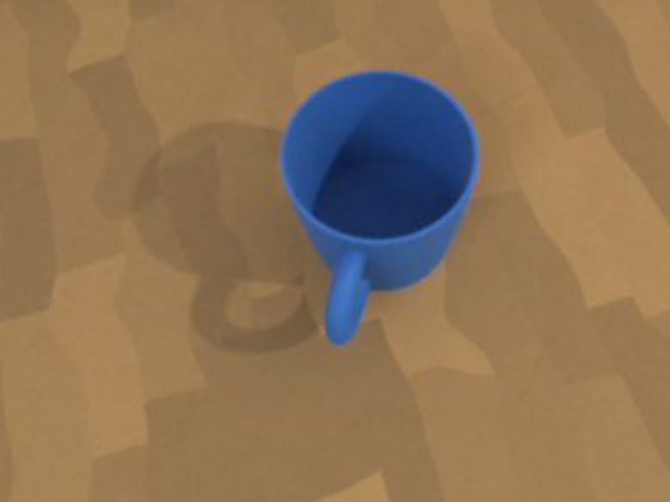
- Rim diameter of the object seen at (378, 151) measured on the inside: 2.8 inches
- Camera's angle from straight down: 21°
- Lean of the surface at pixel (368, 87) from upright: 1°
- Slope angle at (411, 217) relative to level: 0°
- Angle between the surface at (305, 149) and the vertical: 3°
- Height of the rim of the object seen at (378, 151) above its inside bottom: 2.7 inches
